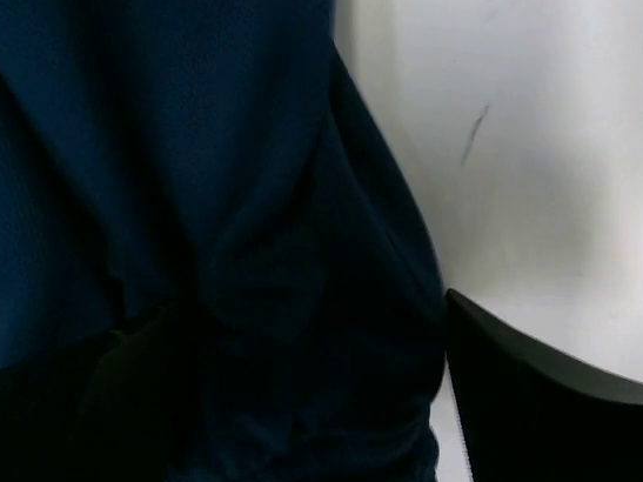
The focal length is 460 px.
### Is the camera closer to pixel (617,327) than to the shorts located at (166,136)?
No

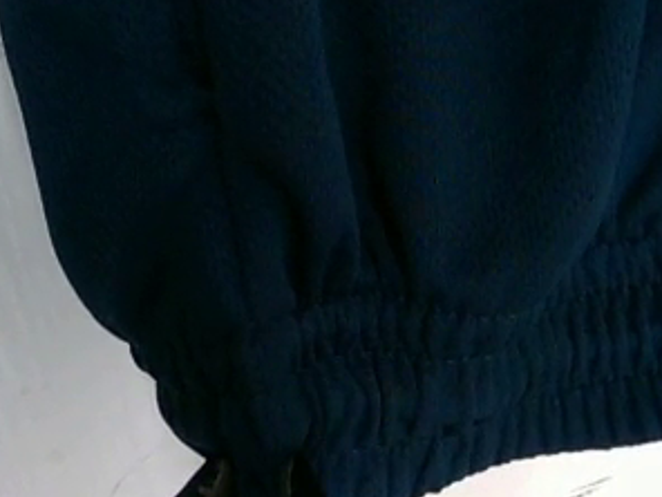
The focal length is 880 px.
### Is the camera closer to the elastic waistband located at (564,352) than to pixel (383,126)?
No

